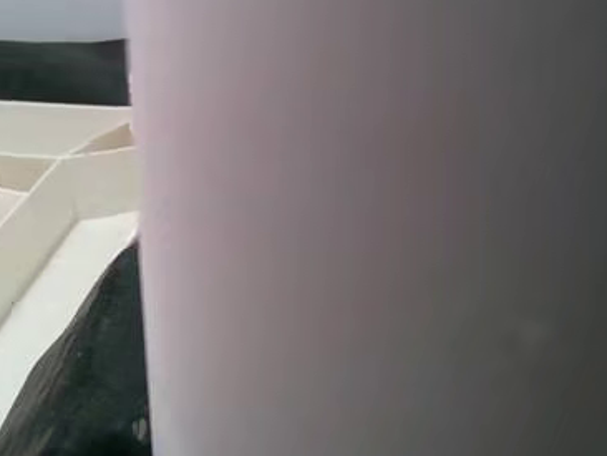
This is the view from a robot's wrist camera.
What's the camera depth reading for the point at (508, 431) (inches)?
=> approx. 2.5 inches
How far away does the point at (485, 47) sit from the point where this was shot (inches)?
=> approx. 2.0 inches
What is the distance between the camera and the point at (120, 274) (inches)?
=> approx. 3.2 inches
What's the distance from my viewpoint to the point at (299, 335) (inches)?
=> approx. 2.4 inches
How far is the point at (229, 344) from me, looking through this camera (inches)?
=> approx. 2.6 inches
